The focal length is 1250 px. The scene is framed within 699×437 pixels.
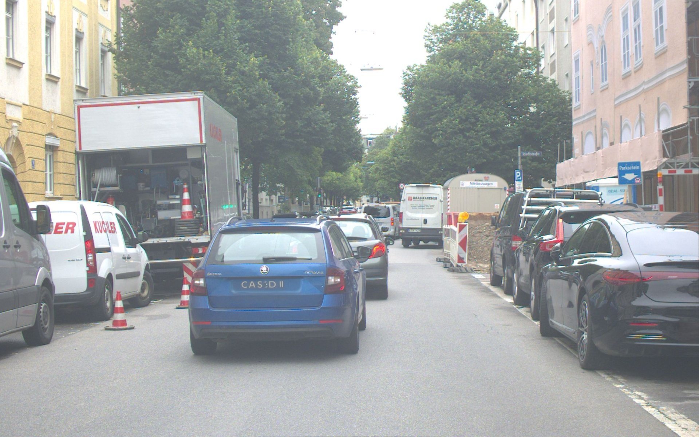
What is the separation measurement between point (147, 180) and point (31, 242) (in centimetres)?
1291

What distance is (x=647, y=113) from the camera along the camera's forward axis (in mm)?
37743

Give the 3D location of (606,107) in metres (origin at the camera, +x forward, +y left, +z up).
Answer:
(45.04, -9.37, 3.83)

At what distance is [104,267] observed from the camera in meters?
17.8

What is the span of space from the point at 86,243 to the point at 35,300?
401 cm

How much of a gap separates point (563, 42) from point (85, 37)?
32.4 m

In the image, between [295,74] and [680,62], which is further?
[295,74]

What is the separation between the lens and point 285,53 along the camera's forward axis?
4525 centimetres

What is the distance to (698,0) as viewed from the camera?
1232 inches

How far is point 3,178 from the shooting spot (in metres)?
13.2

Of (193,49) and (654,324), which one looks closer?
(654,324)

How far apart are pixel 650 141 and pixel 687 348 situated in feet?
77.8

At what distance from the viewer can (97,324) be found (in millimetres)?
17891

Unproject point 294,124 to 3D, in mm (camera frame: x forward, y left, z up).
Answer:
(46593, 1970, 3311)

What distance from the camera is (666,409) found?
9740 mm

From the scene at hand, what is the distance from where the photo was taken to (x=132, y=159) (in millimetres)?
25967

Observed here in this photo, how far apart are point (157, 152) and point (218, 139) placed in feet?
9.62

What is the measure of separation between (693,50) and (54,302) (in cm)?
2178

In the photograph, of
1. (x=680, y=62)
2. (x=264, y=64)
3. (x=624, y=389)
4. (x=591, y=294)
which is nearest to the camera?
(x=624, y=389)

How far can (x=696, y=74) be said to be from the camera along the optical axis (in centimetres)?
3154

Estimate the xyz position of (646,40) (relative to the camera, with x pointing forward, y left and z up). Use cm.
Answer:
(3751, -901, 519)

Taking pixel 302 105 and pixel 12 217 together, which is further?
pixel 302 105

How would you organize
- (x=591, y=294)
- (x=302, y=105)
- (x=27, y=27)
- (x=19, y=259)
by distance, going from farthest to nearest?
(x=302, y=105)
(x=27, y=27)
(x=19, y=259)
(x=591, y=294)
